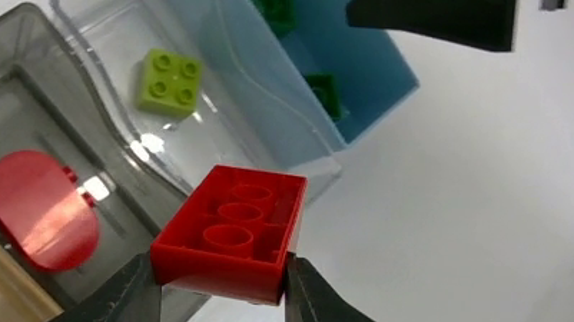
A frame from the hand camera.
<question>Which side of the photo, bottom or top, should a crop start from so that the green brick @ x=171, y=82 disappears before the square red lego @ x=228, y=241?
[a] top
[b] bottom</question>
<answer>[a] top</answer>
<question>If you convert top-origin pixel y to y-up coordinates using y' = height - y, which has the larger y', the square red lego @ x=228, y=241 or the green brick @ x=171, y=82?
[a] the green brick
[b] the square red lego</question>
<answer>[a] the green brick</answer>
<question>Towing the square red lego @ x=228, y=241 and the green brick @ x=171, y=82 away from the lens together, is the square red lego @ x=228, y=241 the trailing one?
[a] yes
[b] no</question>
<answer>[a] yes</answer>
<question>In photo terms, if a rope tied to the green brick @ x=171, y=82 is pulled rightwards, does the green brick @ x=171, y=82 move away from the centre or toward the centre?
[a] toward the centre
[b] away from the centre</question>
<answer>[a] toward the centre</answer>
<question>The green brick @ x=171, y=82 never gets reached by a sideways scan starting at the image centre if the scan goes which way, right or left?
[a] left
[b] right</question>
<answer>[b] right</answer>
